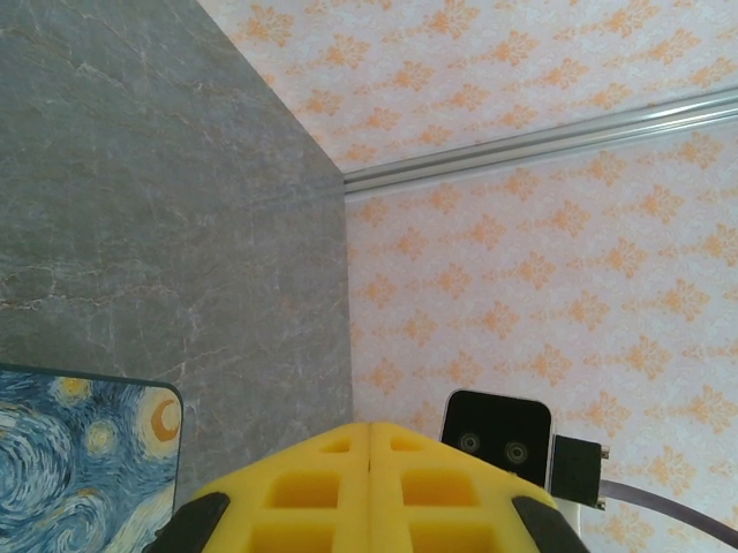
Operator: Where along the depth axis is the spot at pixel column 716, row 84, counting from the camera? Roughly is fine.
Robot: 613 millimetres.
Operator: Let me know the depth of the spot at pixel column 347, row 83. Roughly is fine.
Robot: 579 millimetres.
Operator: Is the spot at pixel column 137, row 227 in excess of 100 millimetres from the lens?
Robot: Yes.
